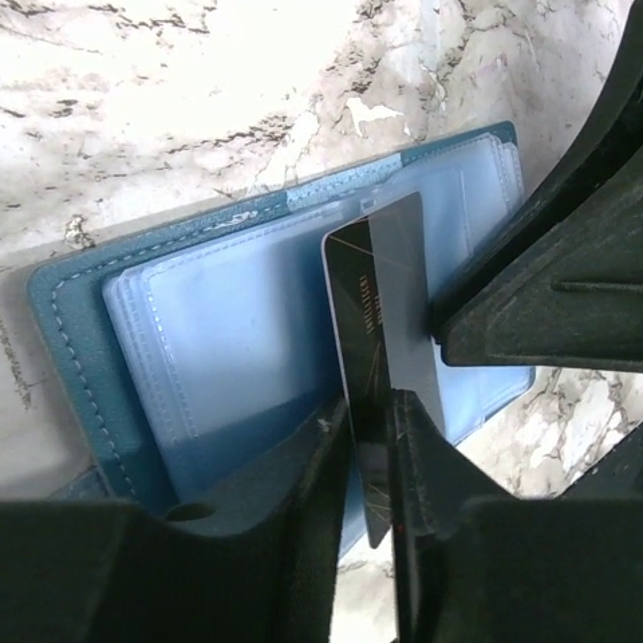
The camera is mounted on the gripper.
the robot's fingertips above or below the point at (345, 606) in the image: above
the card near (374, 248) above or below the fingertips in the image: above
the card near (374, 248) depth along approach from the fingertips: 3 cm
